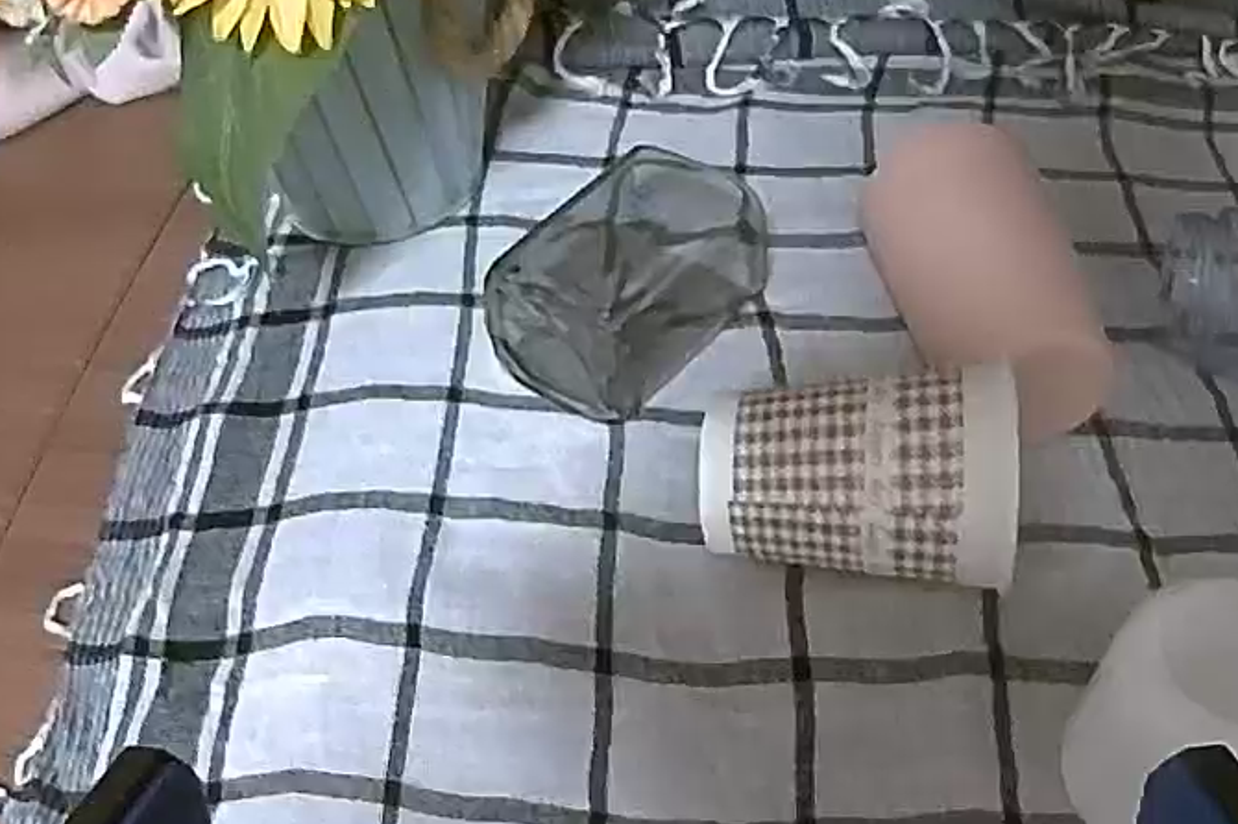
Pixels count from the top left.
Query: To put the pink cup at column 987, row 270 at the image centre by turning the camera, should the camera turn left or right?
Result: right
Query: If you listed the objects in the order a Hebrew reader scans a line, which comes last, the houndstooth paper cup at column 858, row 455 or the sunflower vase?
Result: the sunflower vase
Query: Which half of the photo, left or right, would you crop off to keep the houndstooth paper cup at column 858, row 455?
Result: left
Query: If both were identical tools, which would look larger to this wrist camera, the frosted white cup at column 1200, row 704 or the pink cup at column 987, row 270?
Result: the frosted white cup
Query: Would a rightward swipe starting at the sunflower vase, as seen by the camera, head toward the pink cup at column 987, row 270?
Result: yes
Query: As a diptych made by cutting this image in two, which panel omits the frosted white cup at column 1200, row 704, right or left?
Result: left
